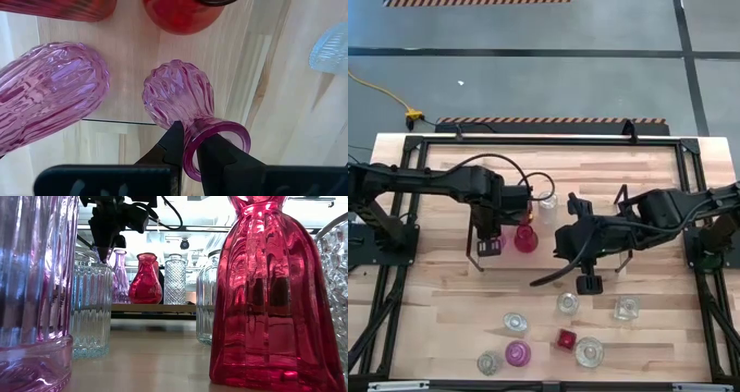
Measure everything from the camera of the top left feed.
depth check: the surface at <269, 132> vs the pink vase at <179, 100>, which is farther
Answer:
the surface at <269, 132>
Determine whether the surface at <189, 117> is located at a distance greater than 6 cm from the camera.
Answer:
yes
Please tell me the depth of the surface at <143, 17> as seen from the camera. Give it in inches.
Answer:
6.4 in
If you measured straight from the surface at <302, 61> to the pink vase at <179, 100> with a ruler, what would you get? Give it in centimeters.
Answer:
22.3 cm
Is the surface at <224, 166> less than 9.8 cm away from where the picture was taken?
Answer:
yes
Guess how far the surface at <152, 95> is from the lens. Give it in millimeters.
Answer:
135 mm
